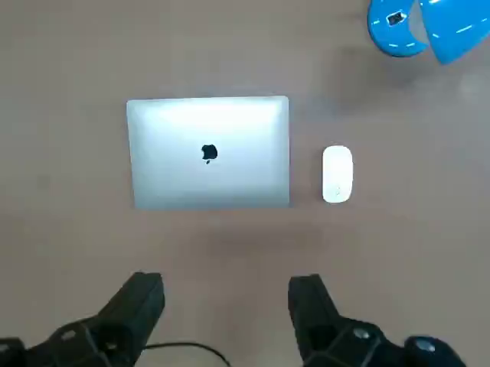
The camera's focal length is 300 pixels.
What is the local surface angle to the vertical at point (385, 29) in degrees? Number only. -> 72
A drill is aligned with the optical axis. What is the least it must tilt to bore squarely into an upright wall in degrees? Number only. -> 81
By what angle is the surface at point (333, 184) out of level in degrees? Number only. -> 3
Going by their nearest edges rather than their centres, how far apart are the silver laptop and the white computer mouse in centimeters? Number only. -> 6
